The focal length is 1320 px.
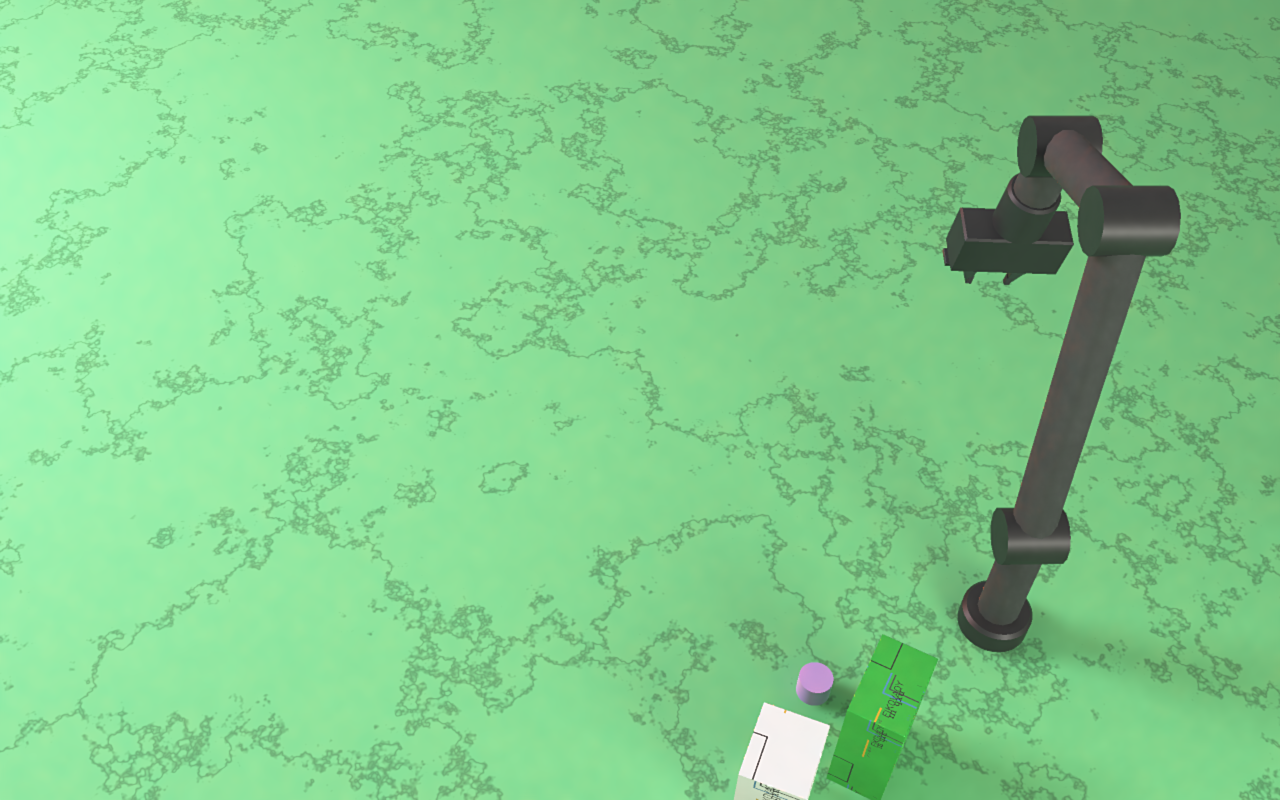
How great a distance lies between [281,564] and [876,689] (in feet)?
2.289

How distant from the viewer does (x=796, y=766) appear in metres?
1.252

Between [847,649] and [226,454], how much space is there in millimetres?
788

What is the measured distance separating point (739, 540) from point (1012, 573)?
0.328 meters

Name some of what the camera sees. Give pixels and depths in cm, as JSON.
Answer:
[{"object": "cylinder", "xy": [814, 683], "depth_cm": 141.2}]

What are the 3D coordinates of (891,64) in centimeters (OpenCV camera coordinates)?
(42.1, -56.1, 220.2)

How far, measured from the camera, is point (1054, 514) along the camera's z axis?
1.317 m

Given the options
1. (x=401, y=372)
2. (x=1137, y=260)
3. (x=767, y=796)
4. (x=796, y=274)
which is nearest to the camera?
(x=1137, y=260)

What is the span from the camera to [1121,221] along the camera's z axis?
1085mm

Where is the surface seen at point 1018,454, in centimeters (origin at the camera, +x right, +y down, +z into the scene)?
(47.8, 6.9, 166.3)

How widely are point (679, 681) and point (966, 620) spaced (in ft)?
1.076

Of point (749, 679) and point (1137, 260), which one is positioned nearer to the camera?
point (1137, 260)

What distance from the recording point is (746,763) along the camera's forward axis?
1.252 metres

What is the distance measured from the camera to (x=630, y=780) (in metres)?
1.365

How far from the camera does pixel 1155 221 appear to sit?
1086 mm

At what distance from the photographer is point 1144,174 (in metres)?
2.032

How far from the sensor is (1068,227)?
4.638 feet

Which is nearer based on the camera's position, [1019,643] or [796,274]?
[1019,643]
